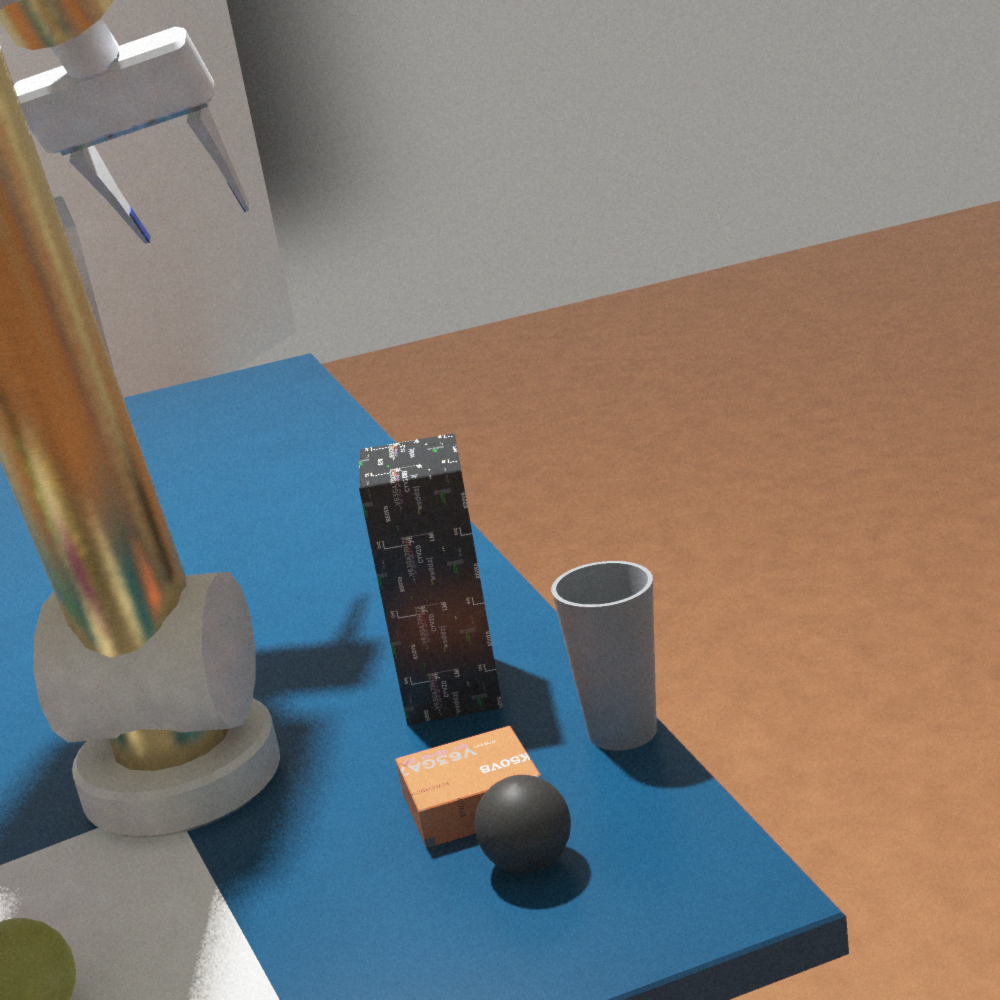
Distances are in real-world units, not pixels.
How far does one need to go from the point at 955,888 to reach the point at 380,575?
1526 millimetres

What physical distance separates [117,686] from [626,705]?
32.8cm

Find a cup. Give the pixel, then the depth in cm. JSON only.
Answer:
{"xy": [611, 649], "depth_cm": 92.2}

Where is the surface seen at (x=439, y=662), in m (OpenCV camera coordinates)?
(-0.043, 0.114, 1.015)

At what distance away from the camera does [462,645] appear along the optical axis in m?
1.01

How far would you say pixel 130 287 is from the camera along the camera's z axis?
493.0 centimetres

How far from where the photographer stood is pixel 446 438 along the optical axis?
1027 millimetres

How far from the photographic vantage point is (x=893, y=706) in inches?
105.45

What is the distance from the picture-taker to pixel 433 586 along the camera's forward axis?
993 millimetres

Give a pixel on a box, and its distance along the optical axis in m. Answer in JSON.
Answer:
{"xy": [429, 578], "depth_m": 0.991}

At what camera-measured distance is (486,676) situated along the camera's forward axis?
3.353ft

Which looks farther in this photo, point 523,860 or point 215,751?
point 215,751

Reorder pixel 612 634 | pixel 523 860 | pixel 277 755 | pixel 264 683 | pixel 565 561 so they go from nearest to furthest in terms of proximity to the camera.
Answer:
pixel 523 860 → pixel 612 634 → pixel 277 755 → pixel 264 683 → pixel 565 561

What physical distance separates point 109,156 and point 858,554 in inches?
114.67

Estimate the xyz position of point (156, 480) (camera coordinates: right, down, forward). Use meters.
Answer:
(-0.383, -0.022, 1.610)

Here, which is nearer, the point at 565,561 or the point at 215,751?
the point at 215,751

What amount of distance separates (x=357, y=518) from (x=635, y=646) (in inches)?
21.33

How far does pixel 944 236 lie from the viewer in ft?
19.02

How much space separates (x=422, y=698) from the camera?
40.31 inches
